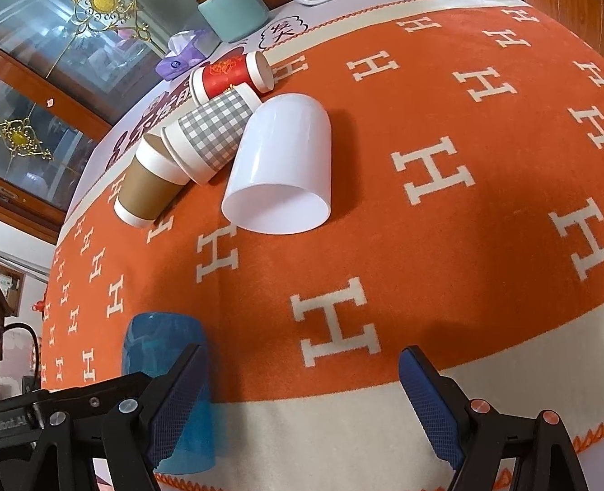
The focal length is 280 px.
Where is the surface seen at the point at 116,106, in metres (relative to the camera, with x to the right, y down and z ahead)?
(-0.594, -0.476, 0.670)

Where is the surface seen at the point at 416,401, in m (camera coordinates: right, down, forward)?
(0.046, 0.061, 0.091)

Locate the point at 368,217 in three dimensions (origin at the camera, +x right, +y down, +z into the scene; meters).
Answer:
(0.043, -0.019, 0.175)

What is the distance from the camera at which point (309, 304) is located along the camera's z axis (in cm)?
17.0

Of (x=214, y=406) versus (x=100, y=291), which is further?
(x=100, y=291)

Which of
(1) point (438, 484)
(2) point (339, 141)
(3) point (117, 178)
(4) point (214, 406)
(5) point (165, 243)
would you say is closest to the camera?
(1) point (438, 484)

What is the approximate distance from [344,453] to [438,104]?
0.844ft

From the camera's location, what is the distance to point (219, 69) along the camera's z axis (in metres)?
0.255

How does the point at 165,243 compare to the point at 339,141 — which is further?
the point at 165,243

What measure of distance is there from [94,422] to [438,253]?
17.9 centimetres

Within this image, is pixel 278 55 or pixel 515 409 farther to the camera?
pixel 278 55

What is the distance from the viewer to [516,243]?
0.126 meters

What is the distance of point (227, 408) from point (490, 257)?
196 millimetres

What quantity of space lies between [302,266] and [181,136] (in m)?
0.153

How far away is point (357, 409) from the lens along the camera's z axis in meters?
0.132

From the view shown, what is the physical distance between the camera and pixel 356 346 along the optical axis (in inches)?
5.80

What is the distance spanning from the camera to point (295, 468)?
129mm

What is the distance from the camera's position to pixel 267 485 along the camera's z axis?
0.426 feet

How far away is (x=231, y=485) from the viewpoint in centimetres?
13.8

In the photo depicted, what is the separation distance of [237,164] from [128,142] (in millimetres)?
521

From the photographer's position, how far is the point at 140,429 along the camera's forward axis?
59mm

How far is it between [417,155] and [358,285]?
102 mm

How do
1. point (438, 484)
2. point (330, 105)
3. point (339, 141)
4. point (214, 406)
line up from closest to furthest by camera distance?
1. point (438, 484)
2. point (214, 406)
3. point (339, 141)
4. point (330, 105)
